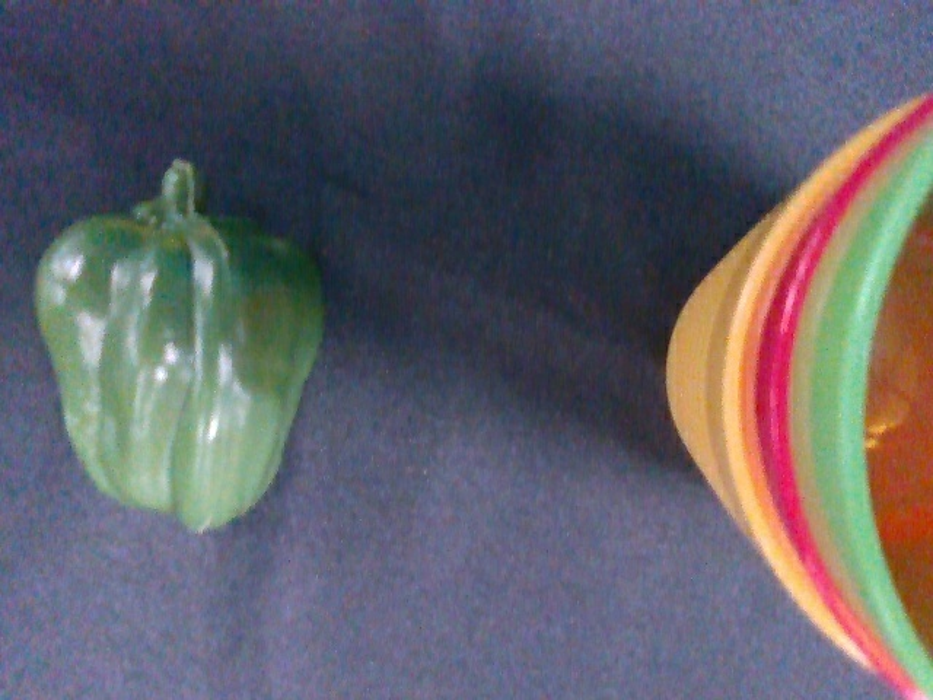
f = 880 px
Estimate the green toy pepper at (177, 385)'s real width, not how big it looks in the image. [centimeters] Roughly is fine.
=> around 5 centimeters
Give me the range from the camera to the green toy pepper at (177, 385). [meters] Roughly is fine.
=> around 0.15 meters
